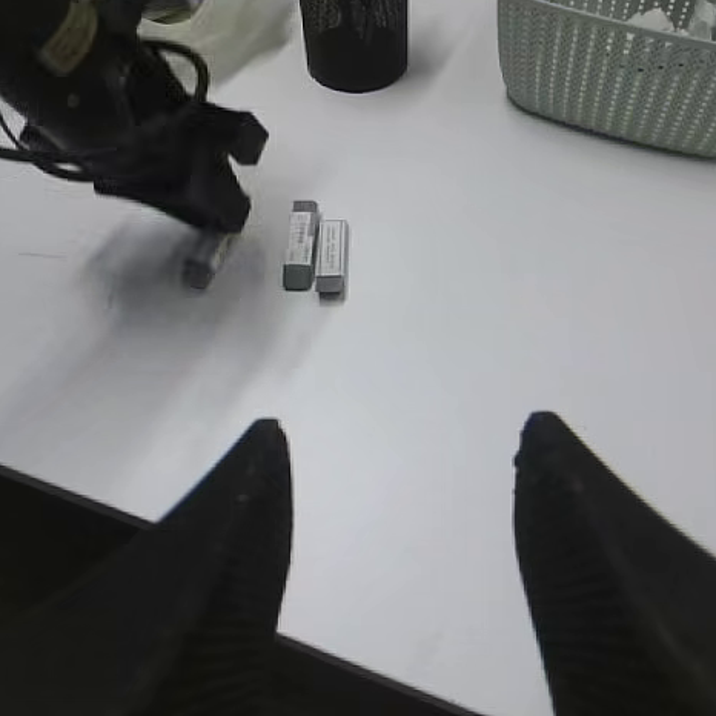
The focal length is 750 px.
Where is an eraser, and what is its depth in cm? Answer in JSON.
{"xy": [304, 223], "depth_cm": 45.4}
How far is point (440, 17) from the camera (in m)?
0.60
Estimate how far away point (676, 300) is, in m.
0.43
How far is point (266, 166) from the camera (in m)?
0.49
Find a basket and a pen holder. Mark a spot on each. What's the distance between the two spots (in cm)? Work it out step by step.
Basket: at (593, 71), depth ≈ 47.5 cm
Pen holder: at (355, 17), depth ≈ 50.3 cm
Difference across the image ≈ 15.8 cm
Depth difference = 50.3 - 47.5 = 2.8 cm
Total distance = sqrt(difference across the image^2 + depth difference^2) = sqrt(15.8^2 + 2.8^2) = 16.0 cm
